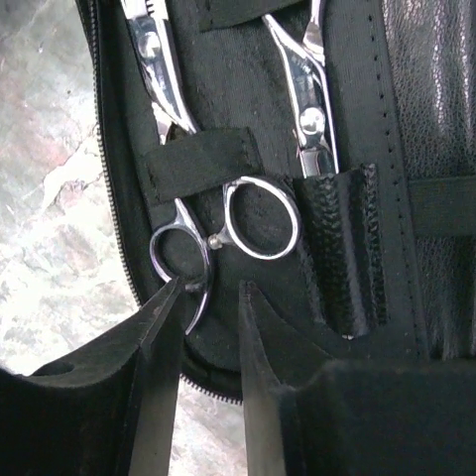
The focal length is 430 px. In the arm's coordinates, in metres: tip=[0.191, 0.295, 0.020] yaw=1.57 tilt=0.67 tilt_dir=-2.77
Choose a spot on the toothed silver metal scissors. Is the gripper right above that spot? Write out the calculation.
Toothed silver metal scissors: at (154, 22)
Going straight down, the gripper lands at: (217, 283)
Gap right in the picture ~ -0.018 m
Gap up in the picture ~ 0.086 m
Picture right, in the arm's axes = (cos(yaw), sin(yaw)) = (cos(1.57), sin(1.57)) = (0.001, 1.000)
Picture up, in the arm's axes = (-sin(yaw), cos(yaw)) = (-1.000, 0.001)
Move = gap right * picture right + gap up * picture up = -0.018 * (0.001, 1.000) + 0.086 * (-1.000, 0.001) = (-0.086, -0.018) m
Goal = tip + move = (0.191, 0.295) + (-0.086, -0.018) = (0.105, 0.277) m
Length of the move = sqrt((-0.086)**2 + (-0.018)**2) = 0.088 m
Lined up (within 0.02 m)? 0.088 >= 0.02, so no
